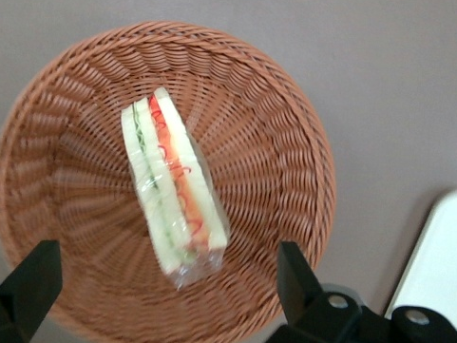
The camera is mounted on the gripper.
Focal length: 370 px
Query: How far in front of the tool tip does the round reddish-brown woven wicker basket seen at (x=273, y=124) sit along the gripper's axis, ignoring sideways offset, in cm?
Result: 18.3 cm
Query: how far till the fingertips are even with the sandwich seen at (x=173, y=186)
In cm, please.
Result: 10.2 cm
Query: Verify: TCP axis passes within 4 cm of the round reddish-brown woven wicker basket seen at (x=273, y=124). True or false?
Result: false
